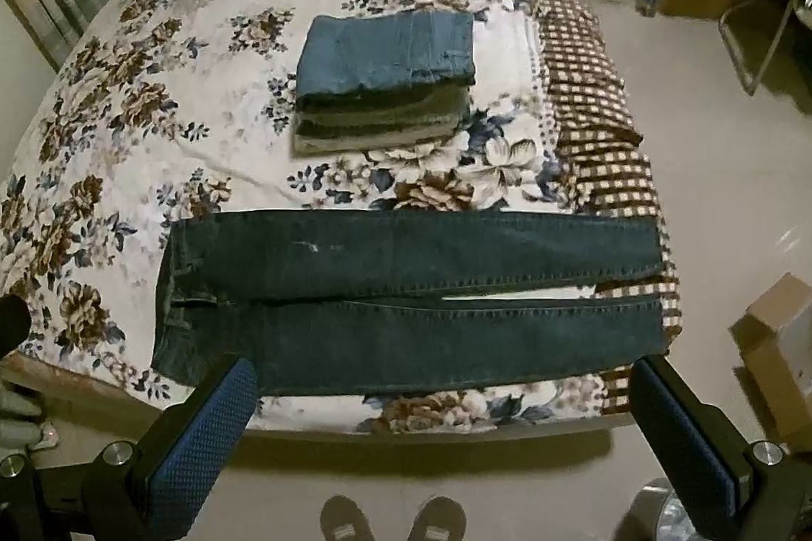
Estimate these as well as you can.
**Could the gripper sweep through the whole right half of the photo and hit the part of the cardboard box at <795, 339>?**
Yes

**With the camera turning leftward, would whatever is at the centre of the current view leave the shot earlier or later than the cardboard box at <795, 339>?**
Later

